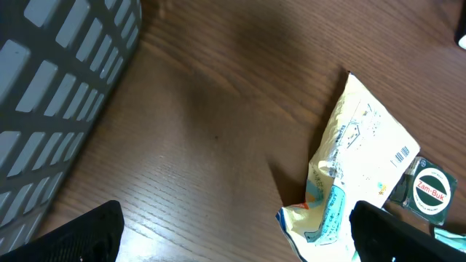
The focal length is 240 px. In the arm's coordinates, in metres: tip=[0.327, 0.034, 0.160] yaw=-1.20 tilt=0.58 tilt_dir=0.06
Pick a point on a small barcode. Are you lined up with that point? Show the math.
Small barcode: at (402, 154)
Going straight down, the gripper lands at: (203, 175)
Error right in the picture ~ 0.219 m
Error up in the picture ~ 0.024 m
Picture right, in the arm's axes = (cos(yaw), sin(yaw)) = (cos(-1.20), sin(-1.20)) = (0.362, -0.932)
Picture up, in the arm's axes = (-sin(yaw), cos(yaw)) = (0.932, 0.362)
Move = error right * picture right + error up * picture up = 0.219 * (0.362, -0.932) + 0.024 * (0.932, 0.362) = (0.102, -0.195) m
Target = tip + move = (0.327, 0.034) + (0.102, -0.195) = (0.429, -0.161) m
Distance to move = sqrt(0.102**2 + (-0.195)**2) = 0.220 m
Lined up (within 0.02 m)? 0.220 >= 0.02, so no
